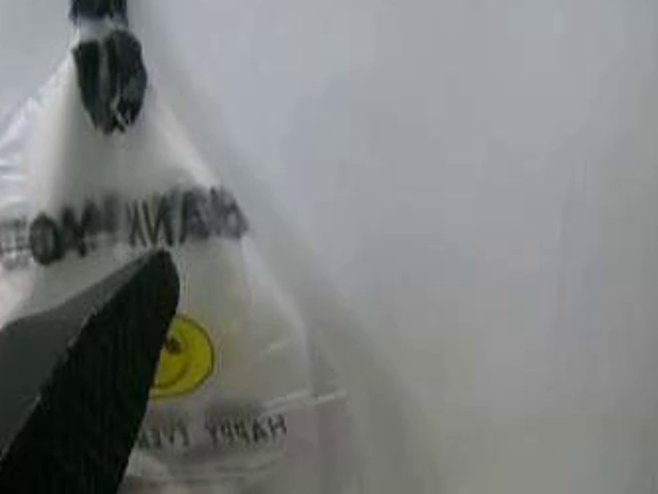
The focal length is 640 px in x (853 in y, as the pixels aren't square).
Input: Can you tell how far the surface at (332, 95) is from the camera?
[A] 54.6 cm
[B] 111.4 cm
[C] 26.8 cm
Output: A
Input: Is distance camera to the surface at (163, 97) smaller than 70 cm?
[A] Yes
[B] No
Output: A
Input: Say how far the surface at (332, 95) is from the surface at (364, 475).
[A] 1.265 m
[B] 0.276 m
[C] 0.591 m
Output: B
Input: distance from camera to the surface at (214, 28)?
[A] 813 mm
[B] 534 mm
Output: B
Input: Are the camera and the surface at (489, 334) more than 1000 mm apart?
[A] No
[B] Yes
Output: A
